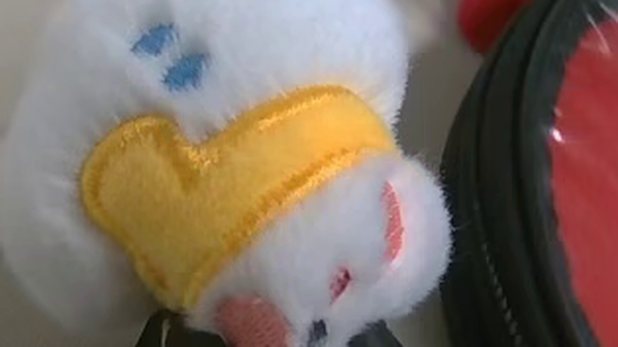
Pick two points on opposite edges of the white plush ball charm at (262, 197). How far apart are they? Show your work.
True size ≈ 4.5 cm
Edges: (126, 322), (407, 65)
Size in the image = √((407 - 126)² + (322 - 65)²) = 381 px
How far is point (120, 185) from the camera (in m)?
0.081
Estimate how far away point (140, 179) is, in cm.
8.0
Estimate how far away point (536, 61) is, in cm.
12.7
